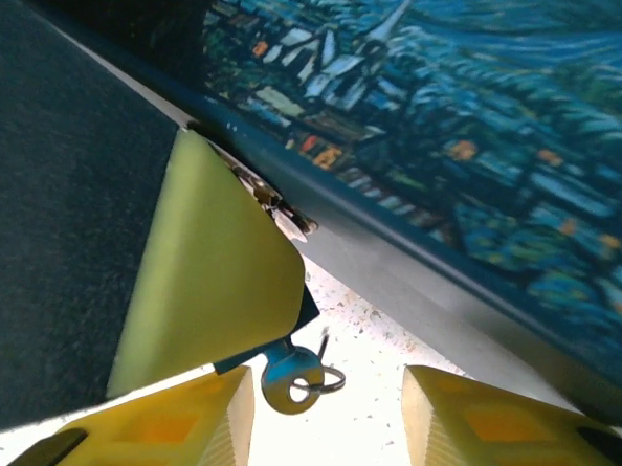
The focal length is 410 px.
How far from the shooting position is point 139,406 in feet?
0.240

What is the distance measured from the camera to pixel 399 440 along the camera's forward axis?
16.3cm

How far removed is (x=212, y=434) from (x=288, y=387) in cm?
2.5

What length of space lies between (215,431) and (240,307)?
0.067 feet

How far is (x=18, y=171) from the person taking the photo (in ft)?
0.152

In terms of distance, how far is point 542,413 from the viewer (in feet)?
0.219

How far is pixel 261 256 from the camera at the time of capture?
0.225 feet

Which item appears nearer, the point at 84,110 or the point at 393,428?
the point at 84,110

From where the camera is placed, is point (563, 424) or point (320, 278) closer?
point (563, 424)

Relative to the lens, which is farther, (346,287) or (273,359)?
(346,287)

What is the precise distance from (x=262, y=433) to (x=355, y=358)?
51 mm

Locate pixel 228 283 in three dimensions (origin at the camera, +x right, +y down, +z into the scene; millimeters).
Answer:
(-12, 8, 62)

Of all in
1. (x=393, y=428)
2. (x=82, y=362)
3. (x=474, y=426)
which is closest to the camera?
(x=82, y=362)

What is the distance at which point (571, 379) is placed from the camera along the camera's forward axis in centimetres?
5.9

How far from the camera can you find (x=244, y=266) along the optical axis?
0.213ft

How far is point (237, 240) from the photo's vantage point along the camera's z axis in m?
0.063

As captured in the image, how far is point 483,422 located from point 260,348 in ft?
0.141

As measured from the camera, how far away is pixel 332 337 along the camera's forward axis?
0.170 m

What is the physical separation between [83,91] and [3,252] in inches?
0.82

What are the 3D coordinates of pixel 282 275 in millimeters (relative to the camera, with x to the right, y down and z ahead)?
(-5, 8, 75)

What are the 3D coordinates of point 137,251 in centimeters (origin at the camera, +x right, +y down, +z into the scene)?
(-2.1, 0.2, 5.1)

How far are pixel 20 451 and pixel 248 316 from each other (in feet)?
0.635

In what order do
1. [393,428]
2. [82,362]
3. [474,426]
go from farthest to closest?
[393,428], [474,426], [82,362]
